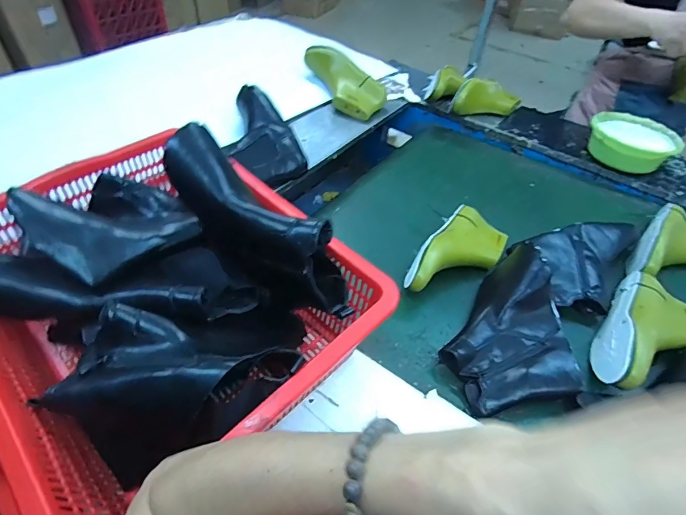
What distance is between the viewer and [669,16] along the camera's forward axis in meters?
0.83

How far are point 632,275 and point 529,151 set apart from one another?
43.8 cm

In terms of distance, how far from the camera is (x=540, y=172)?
0.97m

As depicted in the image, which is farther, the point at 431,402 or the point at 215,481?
the point at 431,402

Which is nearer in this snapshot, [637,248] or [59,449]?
[59,449]

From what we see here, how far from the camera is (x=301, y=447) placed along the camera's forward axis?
8.22 inches

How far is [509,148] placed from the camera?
3.410 feet

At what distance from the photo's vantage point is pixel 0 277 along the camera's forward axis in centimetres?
43.0

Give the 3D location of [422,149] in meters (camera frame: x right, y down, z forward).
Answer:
(0.194, -0.265, 0.997)

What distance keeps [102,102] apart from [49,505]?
1.35 m

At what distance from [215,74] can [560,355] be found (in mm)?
1489

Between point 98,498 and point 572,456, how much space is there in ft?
1.37

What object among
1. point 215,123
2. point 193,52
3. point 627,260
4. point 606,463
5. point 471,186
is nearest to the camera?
point 606,463

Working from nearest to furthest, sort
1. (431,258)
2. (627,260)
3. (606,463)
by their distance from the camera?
(606,463) → (431,258) → (627,260)

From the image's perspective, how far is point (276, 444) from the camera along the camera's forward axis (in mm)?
219

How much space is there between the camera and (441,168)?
916 mm

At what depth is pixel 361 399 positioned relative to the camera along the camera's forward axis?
0.51 m

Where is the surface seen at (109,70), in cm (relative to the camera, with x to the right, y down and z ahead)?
(-75.7, -60.5, 131.3)

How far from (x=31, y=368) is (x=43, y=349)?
0.08 metres

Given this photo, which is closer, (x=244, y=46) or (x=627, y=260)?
(x=627, y=260)

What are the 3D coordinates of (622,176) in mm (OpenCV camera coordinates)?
(655, -189, 950)

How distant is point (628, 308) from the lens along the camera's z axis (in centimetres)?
60.7

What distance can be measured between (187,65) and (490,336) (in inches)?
56.09
